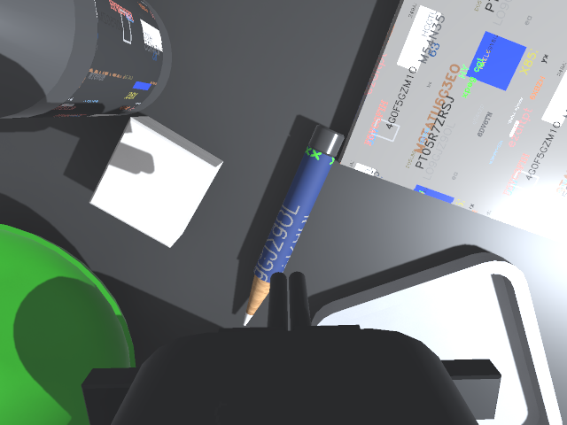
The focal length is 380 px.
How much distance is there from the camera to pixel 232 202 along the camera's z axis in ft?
0.74

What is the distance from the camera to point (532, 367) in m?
0.24

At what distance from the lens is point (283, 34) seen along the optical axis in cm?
20.2

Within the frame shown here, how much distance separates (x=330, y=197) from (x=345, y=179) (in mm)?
14

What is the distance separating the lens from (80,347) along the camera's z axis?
0.814 feet

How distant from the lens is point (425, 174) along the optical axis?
0.684ft

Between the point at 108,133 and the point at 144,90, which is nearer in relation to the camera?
the point at 144,90

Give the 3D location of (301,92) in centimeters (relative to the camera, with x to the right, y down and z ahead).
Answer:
(1.0, -6.5, 21.0)

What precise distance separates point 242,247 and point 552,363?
21.4cm

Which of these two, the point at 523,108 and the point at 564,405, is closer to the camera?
the point at 523,108

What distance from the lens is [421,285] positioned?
8.75 inches

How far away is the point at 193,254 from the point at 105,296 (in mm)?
53

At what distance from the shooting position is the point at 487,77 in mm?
195

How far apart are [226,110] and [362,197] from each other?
9.2 centimetres

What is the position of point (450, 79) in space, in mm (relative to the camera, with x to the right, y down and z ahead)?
(85, -68, 196)

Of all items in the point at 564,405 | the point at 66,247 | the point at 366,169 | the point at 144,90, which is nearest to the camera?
the point at 144,90

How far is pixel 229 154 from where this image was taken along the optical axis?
219mm

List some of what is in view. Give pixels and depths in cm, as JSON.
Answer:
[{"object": "block", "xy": [155, 180], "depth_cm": 19.6}, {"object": "bottle", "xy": [81, 57], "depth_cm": 12.3}, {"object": "book", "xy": [472, 109], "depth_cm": 19.9}, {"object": "tray", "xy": [466, 327], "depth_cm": 24.1}, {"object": "marker", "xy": [294, 212], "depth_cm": 21.0}, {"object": "bowl", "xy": [52, 331], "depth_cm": 24.6}]
